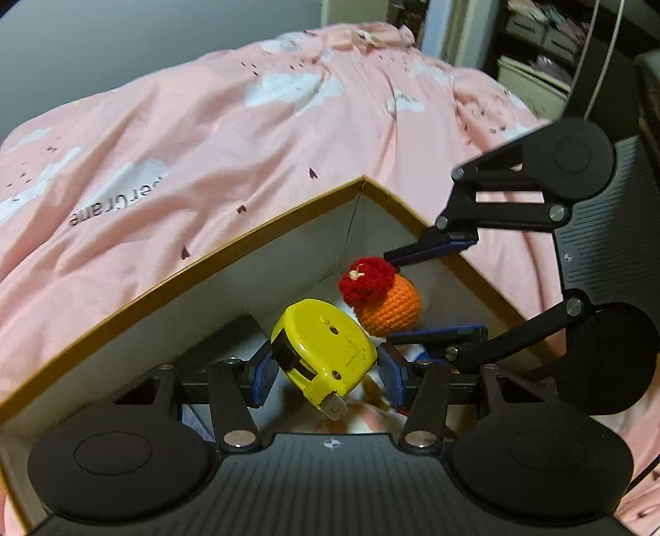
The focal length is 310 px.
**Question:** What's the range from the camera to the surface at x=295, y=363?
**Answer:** roughly 0.128 m

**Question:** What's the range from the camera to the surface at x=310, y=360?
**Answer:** roughly 0.123 m

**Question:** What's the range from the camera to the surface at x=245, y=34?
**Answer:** roughly 1.344 m

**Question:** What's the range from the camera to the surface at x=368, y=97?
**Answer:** roughly 0.538 m

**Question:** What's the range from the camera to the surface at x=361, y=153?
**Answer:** roughly 0.393 m

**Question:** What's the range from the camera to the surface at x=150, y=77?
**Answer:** roughly 0.374 m

